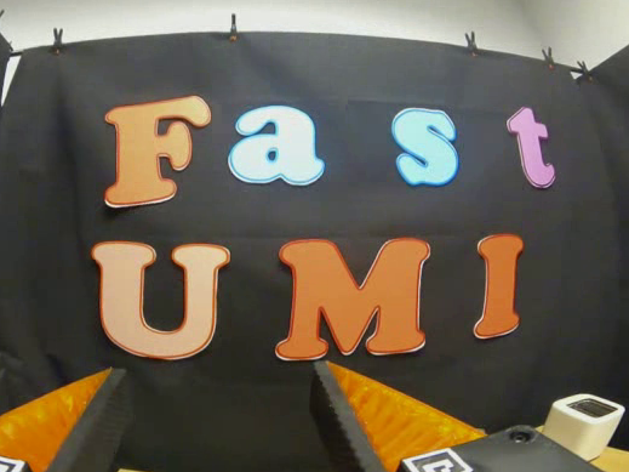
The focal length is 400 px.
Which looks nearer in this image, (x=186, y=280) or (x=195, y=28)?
(x=186, y=280)

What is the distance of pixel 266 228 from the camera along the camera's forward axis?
2.858ft

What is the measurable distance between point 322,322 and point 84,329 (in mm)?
551

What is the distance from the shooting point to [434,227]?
93.7cm

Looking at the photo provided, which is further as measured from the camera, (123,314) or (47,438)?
(123,314)

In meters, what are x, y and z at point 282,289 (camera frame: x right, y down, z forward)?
(-0.066, 0.134, 0.852)

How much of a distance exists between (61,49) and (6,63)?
200 millimetres

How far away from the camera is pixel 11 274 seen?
0.71m

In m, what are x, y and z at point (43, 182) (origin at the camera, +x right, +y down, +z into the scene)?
(-0.683, -0.144, 0.800)

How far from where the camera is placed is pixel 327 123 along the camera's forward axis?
95.5cm

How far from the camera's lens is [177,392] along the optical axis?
0.78 metres

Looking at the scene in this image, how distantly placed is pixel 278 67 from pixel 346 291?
0.70m

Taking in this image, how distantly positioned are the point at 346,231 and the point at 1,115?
39.28 inches

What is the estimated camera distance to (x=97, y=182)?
82.9cm

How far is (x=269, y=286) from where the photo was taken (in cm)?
84.8

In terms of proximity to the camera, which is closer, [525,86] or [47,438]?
[47,438]

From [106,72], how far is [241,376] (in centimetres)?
100.6

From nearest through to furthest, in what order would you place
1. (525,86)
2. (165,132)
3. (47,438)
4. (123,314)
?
(47,438) < (123,314) < (165,132) < (525,86)

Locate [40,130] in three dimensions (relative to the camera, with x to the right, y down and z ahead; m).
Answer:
(-0.726, -0.317, 0.814)

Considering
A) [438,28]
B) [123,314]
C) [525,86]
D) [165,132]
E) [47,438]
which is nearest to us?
[47,438]

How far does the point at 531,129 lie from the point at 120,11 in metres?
2.24

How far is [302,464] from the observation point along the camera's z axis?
80.5cm

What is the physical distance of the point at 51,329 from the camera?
29.45 inches
